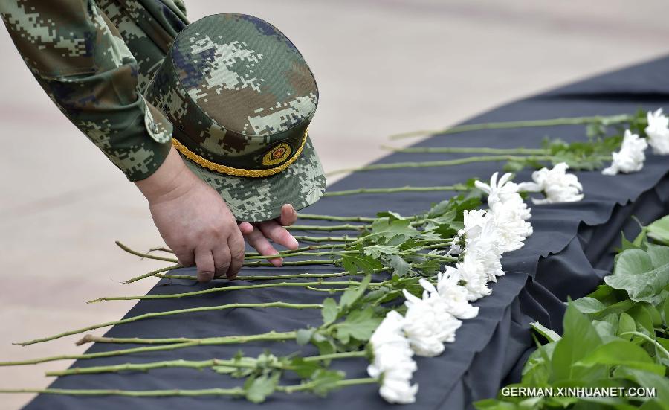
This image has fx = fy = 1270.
Edge to edge, the camouflage cap seen at (241, 114) spans 0.19 m.
The width across the gold braided cap cord seen at (233, 170) works out to 0.01 m.
